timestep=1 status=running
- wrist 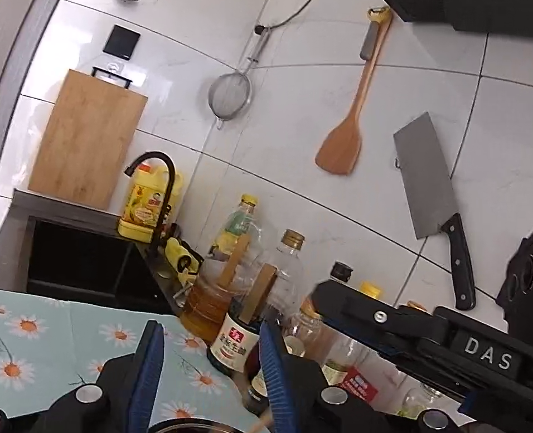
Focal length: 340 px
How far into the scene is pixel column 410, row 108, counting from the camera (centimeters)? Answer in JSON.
{"estimate_cm": 52.8}
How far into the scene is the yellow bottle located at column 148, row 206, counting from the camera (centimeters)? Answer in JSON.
{"estimate_cm": 96.5}
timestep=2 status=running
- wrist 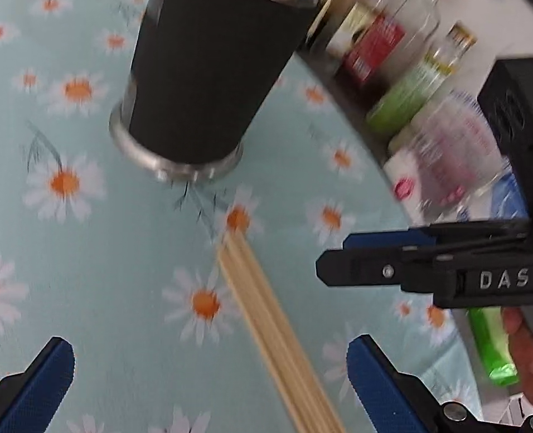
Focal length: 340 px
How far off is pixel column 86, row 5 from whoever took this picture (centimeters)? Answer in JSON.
{"estimate_cm": 34.7}
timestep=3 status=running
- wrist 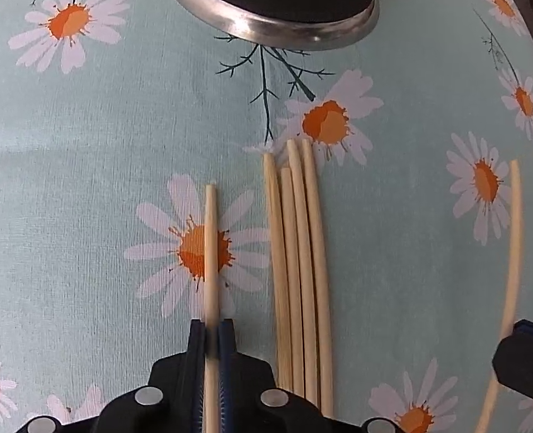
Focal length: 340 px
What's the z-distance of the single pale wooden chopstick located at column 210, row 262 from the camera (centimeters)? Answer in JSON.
{"estimate_cm": 12.8}
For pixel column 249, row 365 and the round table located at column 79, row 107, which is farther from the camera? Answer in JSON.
{"estimate": "round table located at column 79, row 107"}
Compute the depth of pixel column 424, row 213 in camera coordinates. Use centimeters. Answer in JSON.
{"estimate_cm": 15.2}
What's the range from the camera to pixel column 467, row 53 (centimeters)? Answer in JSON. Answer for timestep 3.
{"estimate_cm": 18.0}
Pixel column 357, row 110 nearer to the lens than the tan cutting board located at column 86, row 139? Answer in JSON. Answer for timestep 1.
{"estimate": true}
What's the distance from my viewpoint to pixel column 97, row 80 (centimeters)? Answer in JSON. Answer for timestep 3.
{"estimate_cm": 12.9}
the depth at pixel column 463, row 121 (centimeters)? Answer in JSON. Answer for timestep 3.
{"estimate_cm": 16.7}
